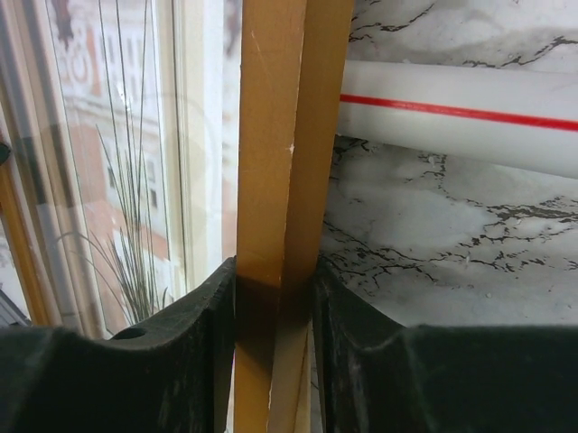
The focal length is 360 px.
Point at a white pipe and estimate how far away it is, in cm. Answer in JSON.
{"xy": [507, 117], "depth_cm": 8.7}
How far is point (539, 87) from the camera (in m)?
0.09
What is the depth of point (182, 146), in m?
0.17
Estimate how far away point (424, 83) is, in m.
0.09
